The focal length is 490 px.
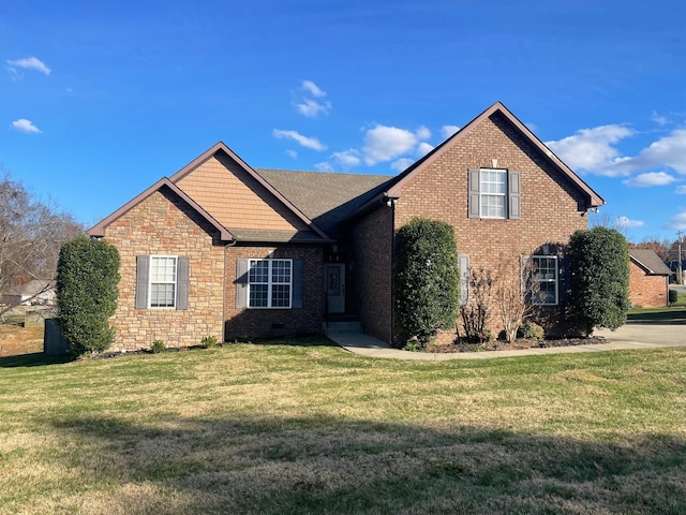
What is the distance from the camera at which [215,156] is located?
55.2ft

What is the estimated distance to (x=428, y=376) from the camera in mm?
9547

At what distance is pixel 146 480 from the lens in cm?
465

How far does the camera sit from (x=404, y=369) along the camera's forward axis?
1030cm

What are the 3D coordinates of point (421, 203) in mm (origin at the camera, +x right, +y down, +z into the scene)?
(2246, -1543, 14109)

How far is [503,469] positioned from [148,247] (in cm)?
1225

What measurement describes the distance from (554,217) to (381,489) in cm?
1261

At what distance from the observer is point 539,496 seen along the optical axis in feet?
13.7

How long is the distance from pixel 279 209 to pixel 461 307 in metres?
6.86

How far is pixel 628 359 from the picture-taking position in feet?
34.4

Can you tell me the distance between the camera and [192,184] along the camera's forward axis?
652 inches

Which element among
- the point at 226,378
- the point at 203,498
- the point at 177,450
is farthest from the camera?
the point at 226,378

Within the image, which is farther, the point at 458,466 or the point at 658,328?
the point at 658,328

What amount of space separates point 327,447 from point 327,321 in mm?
11271

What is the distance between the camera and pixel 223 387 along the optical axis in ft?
29.6

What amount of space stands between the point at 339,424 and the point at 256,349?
761cm

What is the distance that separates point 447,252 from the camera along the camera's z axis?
12867mm

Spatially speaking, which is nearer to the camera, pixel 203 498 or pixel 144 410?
pixel 203 498

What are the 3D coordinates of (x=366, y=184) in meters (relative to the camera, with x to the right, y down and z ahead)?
(1.03, -3.30, 22.22)

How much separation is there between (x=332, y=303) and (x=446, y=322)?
6198 mm

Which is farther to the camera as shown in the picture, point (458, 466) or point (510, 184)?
point (510, 184)

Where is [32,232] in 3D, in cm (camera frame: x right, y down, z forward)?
(-2058, -167, 3281)

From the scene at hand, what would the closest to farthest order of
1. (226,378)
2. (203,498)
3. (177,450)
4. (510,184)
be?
(203,498) < (177,450) < (226,378) < (510,184)
